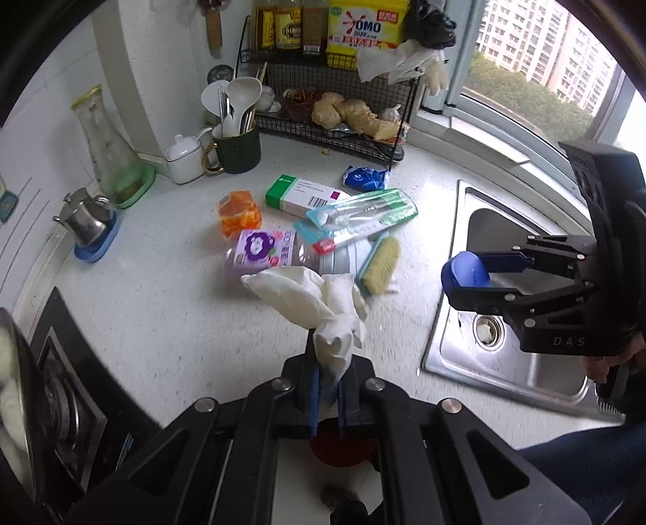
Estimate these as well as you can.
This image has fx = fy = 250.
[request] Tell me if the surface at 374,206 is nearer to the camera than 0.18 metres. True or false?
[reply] false
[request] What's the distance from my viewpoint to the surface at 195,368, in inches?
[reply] 10.2
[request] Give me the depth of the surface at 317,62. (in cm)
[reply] 36.3
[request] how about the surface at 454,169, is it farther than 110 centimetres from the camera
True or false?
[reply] false
